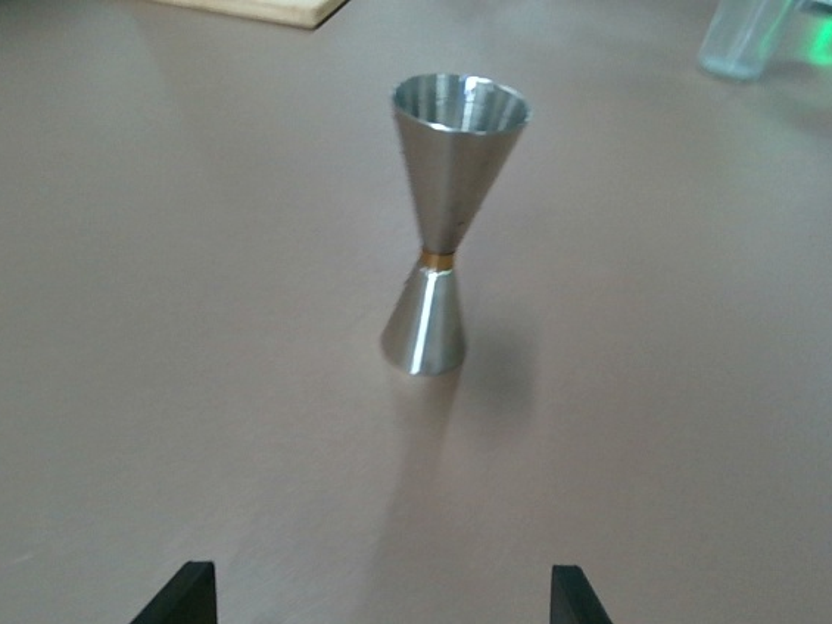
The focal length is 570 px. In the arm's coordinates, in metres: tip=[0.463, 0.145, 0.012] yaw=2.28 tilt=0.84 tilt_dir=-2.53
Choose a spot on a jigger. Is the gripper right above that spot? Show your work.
Jigger: pixel (448, 155)
Where the gripper would land: (383, 606)
Gap right in the image ≈ 0.014 m
Gap up in the image ≈ 0.104 m
Image right, in the arm's axes = (cos(yaw), sin(yaw)) = (cos(2.28), sin(2.28)) = (-0.651, 0.759)
Image up, in the arm's axes = (-sin(yaw), cos(yaw)) = (-0.759, -0.651)
Move = gap right · image right + gap up · image up = 0.014 · (-0.651, 0.759) + 0.104 · (-0.759, -0.651) = (-0.088, -0.057) m
Goal = tip + move = (0.463, 0.145) + (-0.088, -0.057) = (0.375, 0.088) m
Distance to move = √((-0.088)² + (-0.057)²) = 0.105 m
Lined up (within 0.02 m)? 0.105 ≥ 0.02, so no
